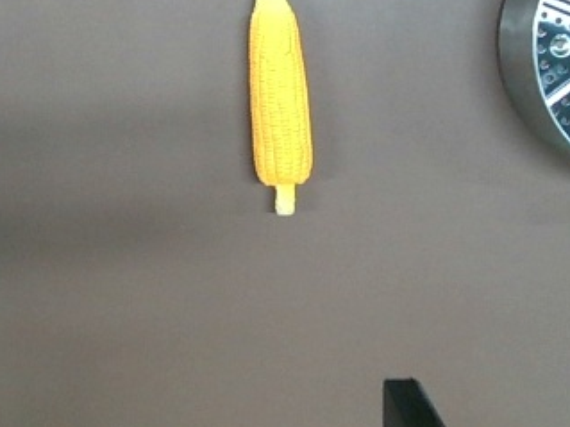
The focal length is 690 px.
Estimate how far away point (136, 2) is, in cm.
60.7
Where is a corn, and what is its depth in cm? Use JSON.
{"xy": [277, 95], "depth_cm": 57.6}
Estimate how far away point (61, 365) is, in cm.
67.1
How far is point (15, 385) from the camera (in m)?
0.677
